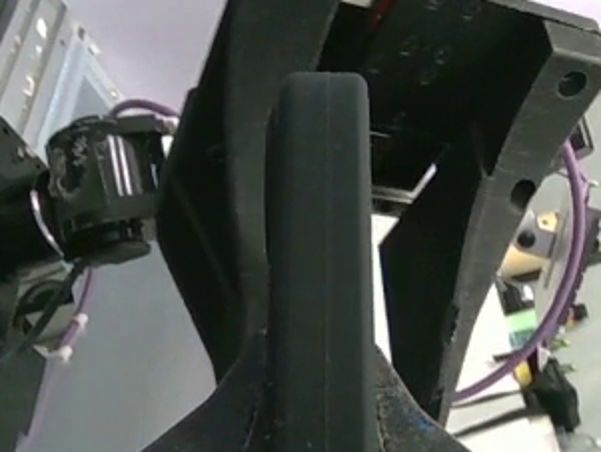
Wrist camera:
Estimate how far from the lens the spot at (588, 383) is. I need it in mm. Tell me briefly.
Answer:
The depth of the spot at (588, 383) is 2690 mm.
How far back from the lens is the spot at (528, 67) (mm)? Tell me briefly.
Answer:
The spot at (528, 67) appears at a camera distance of 203 mm.
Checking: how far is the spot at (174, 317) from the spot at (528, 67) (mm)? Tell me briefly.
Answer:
Between the spot at (174, 317) and the spot at (528, 67), the distance is 617 mm.
